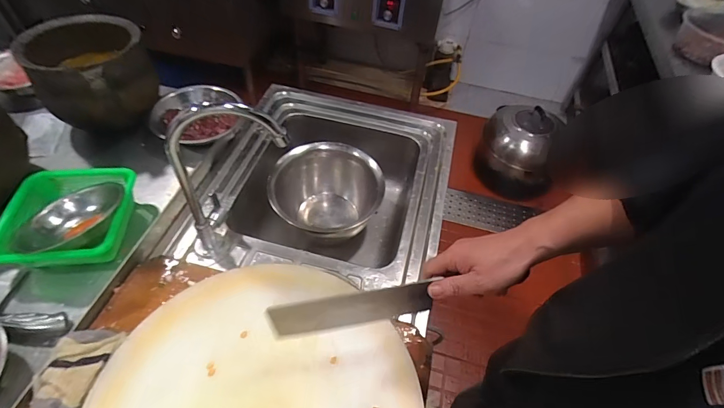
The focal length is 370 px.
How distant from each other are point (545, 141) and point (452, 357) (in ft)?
3.552

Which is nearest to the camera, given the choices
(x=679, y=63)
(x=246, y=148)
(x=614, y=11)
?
(x=246, y=148)

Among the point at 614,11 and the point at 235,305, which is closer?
the point at 235,305

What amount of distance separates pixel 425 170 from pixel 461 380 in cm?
90.2

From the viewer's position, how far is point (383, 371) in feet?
1.649

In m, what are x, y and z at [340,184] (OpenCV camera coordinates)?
(-0.059, -0.051, 1.008)

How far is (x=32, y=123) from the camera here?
2.717 feet

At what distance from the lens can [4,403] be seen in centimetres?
48.1

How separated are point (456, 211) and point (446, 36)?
1.343 m

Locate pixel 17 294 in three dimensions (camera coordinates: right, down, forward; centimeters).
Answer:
(-52.5, 13.8, 56.9)

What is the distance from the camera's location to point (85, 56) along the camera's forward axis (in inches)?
29.66

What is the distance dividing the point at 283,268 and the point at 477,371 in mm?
1090

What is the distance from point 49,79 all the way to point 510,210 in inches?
73.05

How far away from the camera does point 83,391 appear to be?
47.3 centimetres

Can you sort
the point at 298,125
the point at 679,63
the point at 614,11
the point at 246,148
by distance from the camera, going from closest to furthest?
the point at 246,148, the point at 298,125, the point at 679,63, the point at 614,11

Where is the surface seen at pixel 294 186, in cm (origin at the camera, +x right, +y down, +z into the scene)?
(-16.5, -4.4, 91.8)

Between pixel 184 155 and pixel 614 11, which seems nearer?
pixel 184 155

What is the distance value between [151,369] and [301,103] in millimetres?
701

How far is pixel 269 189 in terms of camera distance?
2.837ft

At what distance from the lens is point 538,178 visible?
1.829m

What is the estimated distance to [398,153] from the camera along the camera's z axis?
0.995 m

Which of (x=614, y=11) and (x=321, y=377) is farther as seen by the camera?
(x=614, y=11)

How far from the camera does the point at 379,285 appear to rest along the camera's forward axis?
67.1 centimetres
